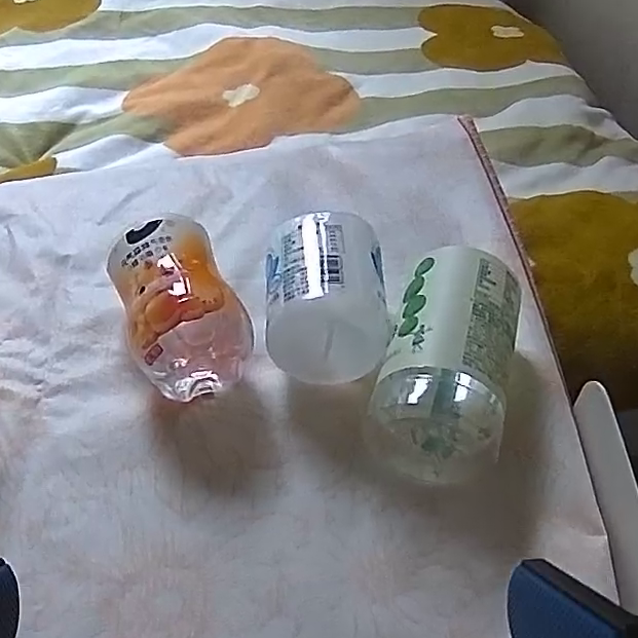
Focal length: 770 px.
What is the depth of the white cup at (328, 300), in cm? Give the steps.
Real size ≈ 8.8 cm
Endpoints: (328, 212), (328, 383)
Size in the image = 383 - 212 = 171 px
Depth = focal length · real size / size in the image = 770 · 8.8 / 171 = 39.6 cm
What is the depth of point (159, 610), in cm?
31.9
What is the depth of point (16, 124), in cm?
87.9
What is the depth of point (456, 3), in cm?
107.6
